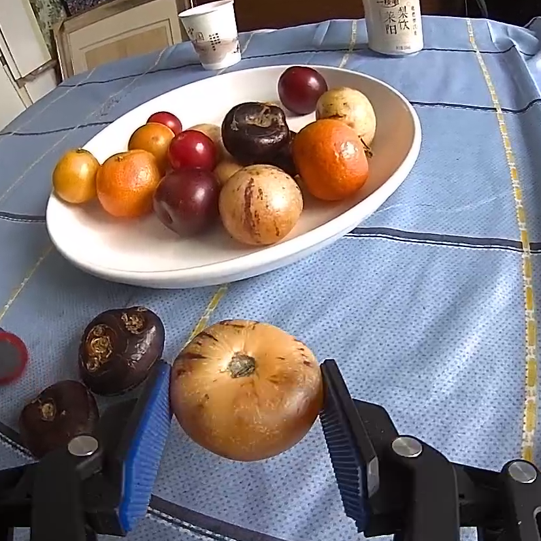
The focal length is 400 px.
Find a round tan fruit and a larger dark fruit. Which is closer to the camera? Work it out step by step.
Round tan fruit: pixel (246, 389), depth ≈ 10.7 cm
Larger dark fruit: pixel (121, 349), depth ≈ 17.5 cm
Compare the depths: 10.7 < 17.5
Closer to the camera: round tan fruit
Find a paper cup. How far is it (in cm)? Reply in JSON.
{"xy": [210, 34], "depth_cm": 43.8}
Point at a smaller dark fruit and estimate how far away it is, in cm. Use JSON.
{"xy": [59, 415], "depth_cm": 15.8}
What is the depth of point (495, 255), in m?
0.180
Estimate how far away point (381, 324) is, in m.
0.175
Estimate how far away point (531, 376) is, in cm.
13.3
